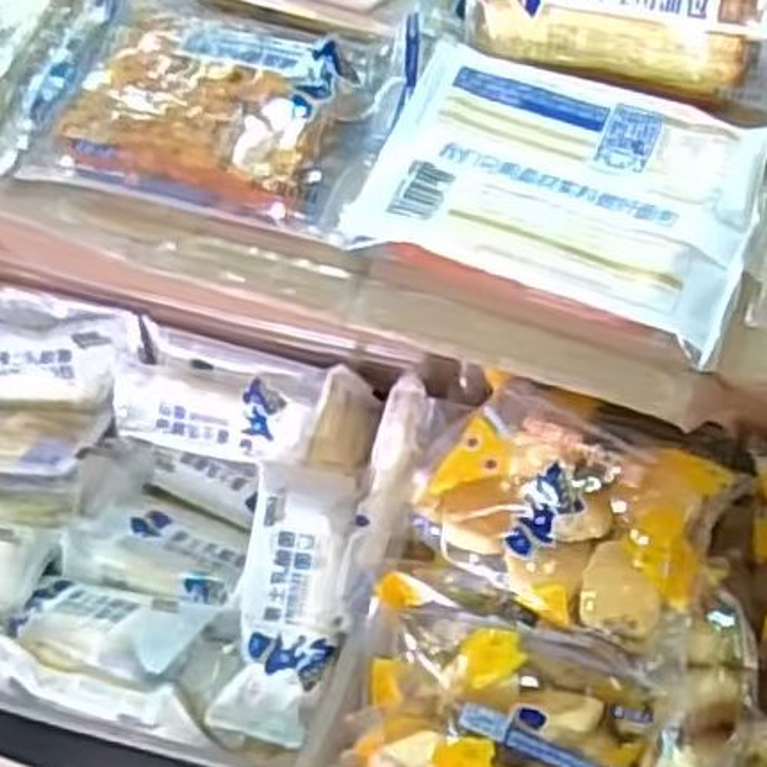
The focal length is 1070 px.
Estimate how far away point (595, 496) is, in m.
0.425
